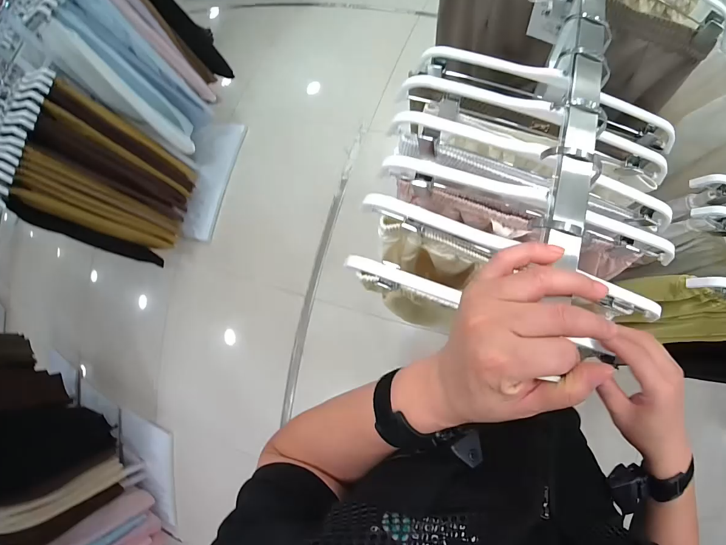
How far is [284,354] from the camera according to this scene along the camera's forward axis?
1569 millimetres

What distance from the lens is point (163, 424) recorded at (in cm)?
153.1

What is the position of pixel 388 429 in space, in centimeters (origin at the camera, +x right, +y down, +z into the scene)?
(1.6, 12.8, 28.9)

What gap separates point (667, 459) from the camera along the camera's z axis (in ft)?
0.789

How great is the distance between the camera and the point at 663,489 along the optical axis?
244mm

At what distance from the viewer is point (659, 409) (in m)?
0.242

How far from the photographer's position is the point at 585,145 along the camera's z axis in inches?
9.26

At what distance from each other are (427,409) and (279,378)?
1.366 m

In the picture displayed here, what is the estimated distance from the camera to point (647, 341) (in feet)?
0.891

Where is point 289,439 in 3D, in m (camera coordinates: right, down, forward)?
(-0.086, 0.170, 0.362)

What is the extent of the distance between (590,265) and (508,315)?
29.7 centimetres

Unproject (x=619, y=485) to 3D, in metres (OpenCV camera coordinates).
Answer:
(0.244, 0.224, 0.268)

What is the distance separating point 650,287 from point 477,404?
40.3 centimetres

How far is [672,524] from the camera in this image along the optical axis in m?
0.232

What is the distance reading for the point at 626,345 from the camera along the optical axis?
273mm
